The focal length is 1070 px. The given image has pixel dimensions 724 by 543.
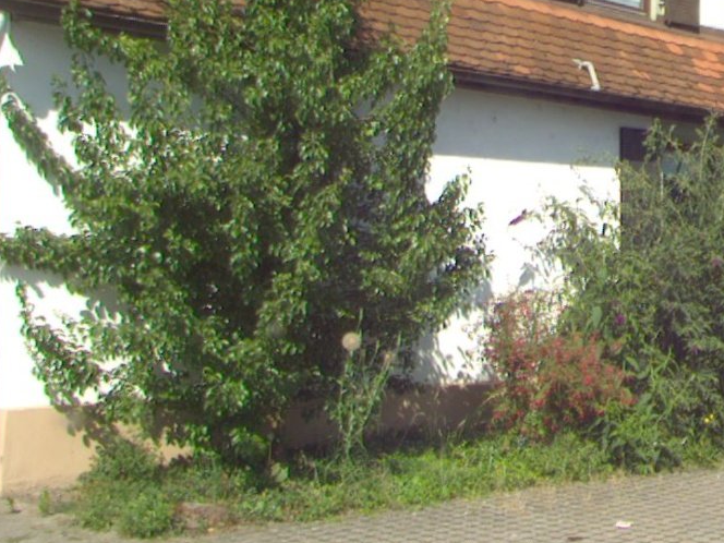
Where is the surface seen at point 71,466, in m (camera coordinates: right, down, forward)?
(-1.88, 1.25, 7.83)

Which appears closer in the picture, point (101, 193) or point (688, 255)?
point (101, 193)

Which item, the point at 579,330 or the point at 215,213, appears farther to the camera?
the point at 579,330

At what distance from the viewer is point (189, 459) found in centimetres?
814

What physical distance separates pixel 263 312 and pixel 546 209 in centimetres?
384

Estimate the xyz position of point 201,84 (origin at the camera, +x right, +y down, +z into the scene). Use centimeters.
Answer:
(-93, -110, 688)

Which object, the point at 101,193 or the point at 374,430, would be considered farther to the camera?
the point at 101,193

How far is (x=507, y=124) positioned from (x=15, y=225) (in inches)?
157

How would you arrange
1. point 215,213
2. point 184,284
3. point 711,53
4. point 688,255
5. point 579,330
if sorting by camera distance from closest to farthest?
point 215,213
point 184,284
point 688,255
point 579,330
point 711,53

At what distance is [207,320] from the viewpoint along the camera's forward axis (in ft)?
25.0

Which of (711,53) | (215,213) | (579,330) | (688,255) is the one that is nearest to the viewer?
(215,213)

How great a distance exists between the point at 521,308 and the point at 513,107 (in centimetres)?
209

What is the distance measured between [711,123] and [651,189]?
0.78m

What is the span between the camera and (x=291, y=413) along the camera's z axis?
27.5 feet

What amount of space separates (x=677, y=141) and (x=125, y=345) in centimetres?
465

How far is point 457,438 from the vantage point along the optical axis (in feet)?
28.4

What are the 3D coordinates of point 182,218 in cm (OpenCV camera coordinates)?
(-109, -33, 720)

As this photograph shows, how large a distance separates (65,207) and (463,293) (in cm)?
293

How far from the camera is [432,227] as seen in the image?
7938mm

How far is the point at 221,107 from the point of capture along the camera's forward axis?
770 centimetres

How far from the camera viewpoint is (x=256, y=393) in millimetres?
7443

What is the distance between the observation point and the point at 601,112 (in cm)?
1001

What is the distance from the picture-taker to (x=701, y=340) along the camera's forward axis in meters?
8.39
